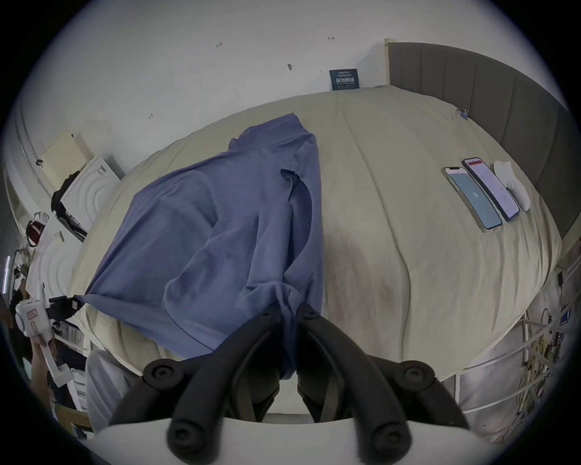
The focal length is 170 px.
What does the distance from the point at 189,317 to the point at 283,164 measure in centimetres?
27.9

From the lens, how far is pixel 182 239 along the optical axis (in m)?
0.252

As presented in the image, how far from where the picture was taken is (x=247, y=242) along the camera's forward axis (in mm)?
213

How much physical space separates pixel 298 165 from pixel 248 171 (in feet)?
0.335

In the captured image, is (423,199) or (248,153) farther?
(248,153)

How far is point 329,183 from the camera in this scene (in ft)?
0.843

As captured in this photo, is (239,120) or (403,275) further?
(239,120)

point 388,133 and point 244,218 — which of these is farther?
point 388,133

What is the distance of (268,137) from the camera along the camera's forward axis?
0.378 metres

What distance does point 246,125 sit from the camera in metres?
0.538

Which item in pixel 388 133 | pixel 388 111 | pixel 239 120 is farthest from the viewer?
pixel 239 120

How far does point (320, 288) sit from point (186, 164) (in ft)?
1.812

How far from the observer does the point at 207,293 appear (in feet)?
0.597

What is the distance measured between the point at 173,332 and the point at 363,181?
1.115 ft

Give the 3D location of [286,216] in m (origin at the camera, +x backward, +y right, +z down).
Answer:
(-0.207, -0.005, -0.020)

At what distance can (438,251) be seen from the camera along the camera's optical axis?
0.157m

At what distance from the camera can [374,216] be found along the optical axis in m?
0.207

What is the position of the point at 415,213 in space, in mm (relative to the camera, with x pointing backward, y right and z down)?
(-194, 171, -26)

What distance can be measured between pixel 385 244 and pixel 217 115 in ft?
3.842

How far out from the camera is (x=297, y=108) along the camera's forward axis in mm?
539

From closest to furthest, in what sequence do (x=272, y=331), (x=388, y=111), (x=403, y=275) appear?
(x=272, y=331) < (x=403, y=275) < (x=388, y=111)

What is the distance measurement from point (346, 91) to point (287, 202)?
833 mm

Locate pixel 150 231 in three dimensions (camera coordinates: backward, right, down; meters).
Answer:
(-0.286, -0.296, -0.002)
